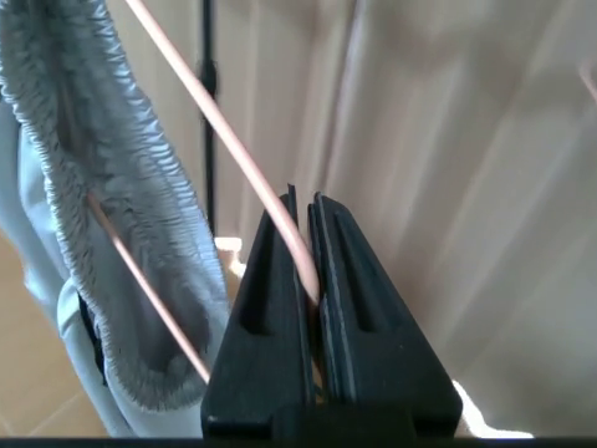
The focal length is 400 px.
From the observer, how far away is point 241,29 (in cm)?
78.1

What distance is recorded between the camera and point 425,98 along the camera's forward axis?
0.705 m

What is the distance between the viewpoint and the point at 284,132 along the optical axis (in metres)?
0.875

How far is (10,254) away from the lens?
128.8 cm

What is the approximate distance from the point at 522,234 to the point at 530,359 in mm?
358

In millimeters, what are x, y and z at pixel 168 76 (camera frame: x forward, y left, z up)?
(982, 322, 364)

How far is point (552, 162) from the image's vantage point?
0.670 metres

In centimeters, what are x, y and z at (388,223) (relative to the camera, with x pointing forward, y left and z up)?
(90.2, -19.4, 0.1)

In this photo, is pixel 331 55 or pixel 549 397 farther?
pixel 549 397

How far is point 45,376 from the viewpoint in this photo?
103.0cm

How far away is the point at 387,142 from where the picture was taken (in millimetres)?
783

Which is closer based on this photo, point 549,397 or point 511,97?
point 511,97

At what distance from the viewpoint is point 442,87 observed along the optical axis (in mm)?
675

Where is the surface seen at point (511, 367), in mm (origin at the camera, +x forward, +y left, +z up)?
(998, -509, -345)

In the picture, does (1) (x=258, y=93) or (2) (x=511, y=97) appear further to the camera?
(1) (x=258, y=93)

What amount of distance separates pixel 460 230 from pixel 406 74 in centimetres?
33.1

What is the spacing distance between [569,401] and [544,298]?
322mm

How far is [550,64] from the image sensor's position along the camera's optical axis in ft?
1.925

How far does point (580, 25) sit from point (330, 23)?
357 millimetres

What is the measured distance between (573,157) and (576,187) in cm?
5.3

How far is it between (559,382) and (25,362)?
1.331 metres
